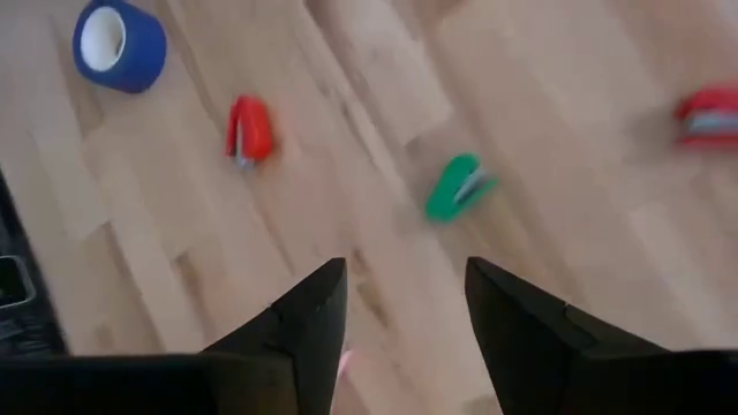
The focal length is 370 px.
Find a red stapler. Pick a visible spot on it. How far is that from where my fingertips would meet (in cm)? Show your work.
Where the fingertips would meet: at (412, 272), depth ≈ 10.9 cm
Red stapler: at (249, 130), depth ≈ 23.2 cm
Forward = object depth − fingertip depth = 23.2 − 10.9 = 12.3 cm
Right of the fingertips ≈ -8.9 cm
Down from the fingertips ≈ -6.7 cm
Distance = √(forward² + right² + down²) = √(12.3² + (-8.9)² + (-6.7)²) = 16.6 cm
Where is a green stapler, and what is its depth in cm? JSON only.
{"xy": [458, 188], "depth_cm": 19.0}
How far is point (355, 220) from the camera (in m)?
0.23
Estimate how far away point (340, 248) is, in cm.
23.1
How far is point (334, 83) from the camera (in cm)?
23.1
